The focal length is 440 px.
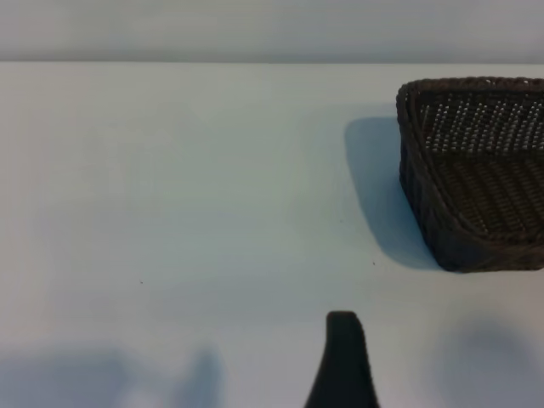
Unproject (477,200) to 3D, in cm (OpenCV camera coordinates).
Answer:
(20.4, 0.8, 45.0)

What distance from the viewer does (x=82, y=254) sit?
0.37 meters

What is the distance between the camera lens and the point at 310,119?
1.641ft

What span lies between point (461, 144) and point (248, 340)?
1.030 ft

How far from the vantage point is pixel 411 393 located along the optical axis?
329 millimetres

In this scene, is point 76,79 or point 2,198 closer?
point 2,198

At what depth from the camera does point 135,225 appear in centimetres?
39.0

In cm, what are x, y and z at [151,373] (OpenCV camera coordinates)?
(-9.0, 13.0, 31.7)

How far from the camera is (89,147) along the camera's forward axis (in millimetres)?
439

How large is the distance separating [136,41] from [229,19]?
114 millimetres

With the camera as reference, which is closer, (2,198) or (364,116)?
(2,198)

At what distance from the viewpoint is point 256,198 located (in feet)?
1.39

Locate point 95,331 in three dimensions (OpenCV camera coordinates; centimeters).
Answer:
(-13.6, 10.4, 33.1)

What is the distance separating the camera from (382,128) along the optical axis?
504 mm

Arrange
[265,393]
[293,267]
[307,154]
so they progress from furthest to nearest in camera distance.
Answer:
[307,154] → [293,267] → [265,393]

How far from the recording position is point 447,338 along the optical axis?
14.11 inches

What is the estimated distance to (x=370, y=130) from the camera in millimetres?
500

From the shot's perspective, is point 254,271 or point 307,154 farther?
point 307,154

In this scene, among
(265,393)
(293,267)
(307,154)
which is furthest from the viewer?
(307,154)

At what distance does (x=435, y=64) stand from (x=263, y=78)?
24.4cm

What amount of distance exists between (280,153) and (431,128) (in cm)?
16.2

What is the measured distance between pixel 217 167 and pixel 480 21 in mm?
411

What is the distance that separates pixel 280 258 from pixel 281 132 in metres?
0.16
